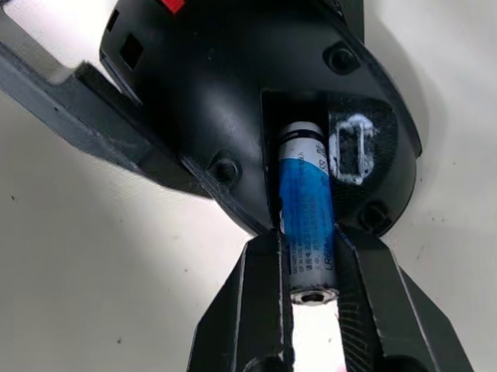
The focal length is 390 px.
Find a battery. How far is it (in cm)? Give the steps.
Pixel: (307, 225)
Edge pixels: (297, 123), (315, 304)
Size in the image = √((315 − 297)² + (304 − 123)²) = 182 px
Actual size ≈ 4.8 cm
Distance = focal length × actual size ÷ size in the image = 390 × 4.8 ÷ 182 = 10.3 cm
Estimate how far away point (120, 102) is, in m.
0.10
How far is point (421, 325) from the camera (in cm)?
6.3
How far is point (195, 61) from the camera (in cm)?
10.2
